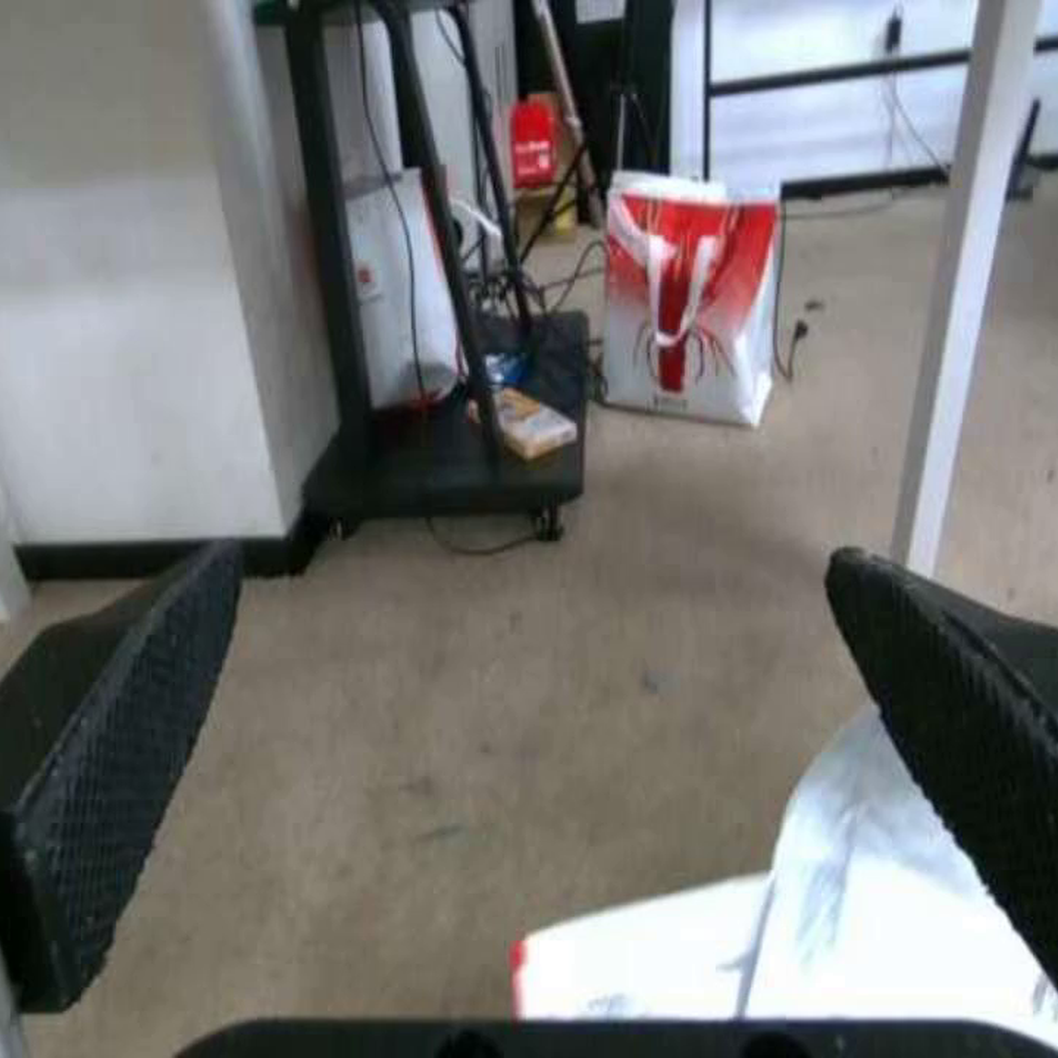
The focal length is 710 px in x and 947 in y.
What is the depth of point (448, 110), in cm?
150.6
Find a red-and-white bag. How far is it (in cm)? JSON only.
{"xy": [691, 288], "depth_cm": 116.4}
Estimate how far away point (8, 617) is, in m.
1.031
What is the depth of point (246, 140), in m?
0.887
